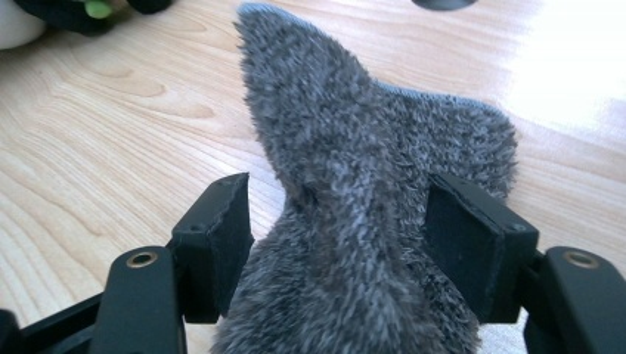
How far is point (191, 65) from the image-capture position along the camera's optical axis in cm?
23.4

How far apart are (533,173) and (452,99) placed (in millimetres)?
51

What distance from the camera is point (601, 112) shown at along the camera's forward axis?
156 mm

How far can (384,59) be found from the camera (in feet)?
0.658

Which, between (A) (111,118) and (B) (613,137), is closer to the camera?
(B) (613,137)

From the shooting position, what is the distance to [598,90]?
6.40 inches

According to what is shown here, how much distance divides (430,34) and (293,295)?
184 millimetres

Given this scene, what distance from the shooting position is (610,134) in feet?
0.492

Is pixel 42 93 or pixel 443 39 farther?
pixel 42 93

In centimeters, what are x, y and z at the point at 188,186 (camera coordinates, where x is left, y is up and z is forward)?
(7.0, -0.6, 18.1)

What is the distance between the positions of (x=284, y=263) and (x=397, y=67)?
0.142 meters

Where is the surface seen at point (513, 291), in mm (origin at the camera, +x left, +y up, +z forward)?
(-41, -24, 65)

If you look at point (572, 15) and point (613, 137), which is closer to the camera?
point (613, 137)

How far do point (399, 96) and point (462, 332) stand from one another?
11.5 cm

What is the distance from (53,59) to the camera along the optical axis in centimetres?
27.3

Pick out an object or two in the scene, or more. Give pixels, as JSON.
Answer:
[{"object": "grey cloth", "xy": [355, 221]}]

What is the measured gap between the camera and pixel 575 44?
179 mm

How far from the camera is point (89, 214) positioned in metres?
0.184
